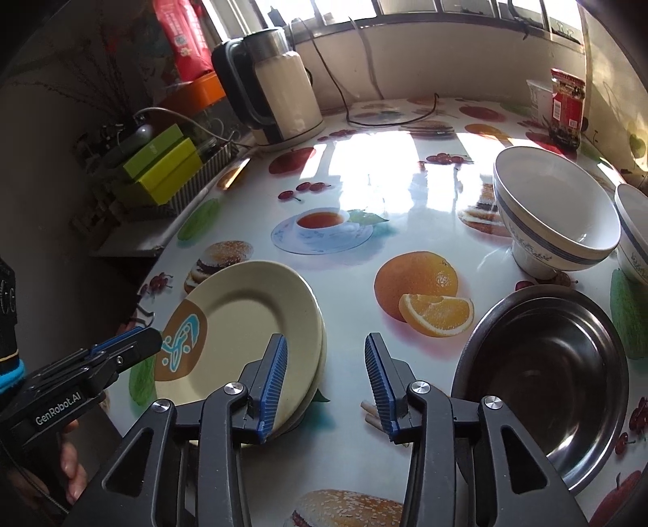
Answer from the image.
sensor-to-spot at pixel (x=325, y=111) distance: 514 millimeters
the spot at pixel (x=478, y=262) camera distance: 172 millimeters
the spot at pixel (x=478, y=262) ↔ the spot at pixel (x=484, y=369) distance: 97 millimeters
